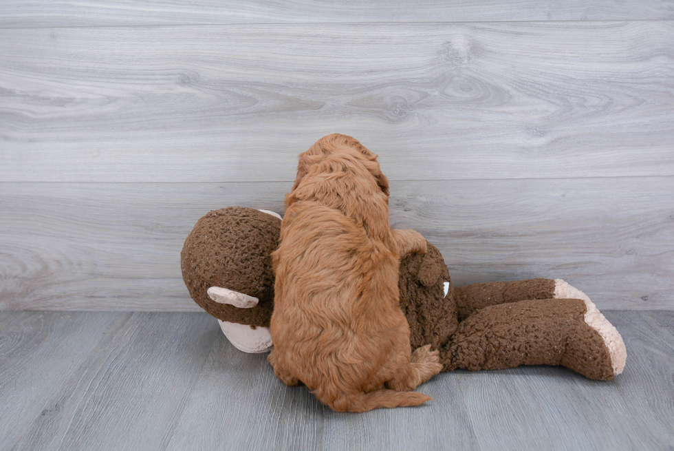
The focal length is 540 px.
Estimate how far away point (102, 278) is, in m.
0.78
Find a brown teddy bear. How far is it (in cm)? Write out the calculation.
Location: (425, 303)
Endpoints: (181, 258), (624, 348)
Apparent size = sqrt((624 - 181)^2 + (348 - 258)^2) = 452 px
Real size: about 51.6 cm
Distance = focal length * real size / apparent size = 540 * 51.6 / 452 = 61.6 cm
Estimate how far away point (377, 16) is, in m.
0.67
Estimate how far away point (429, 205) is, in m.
0.72
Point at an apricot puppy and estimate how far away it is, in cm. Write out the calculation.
Location: (345, 285)
Endpoints: (327, 136), (360, 411)
Apparent size = sqrt((360 - 327)^2 + (411 - 136)^2) = 277 px
Real size: about 28.0 cm
Distance = focal length * real size / apparent size = 540 * 28.0 / 277 = 54.6 cm
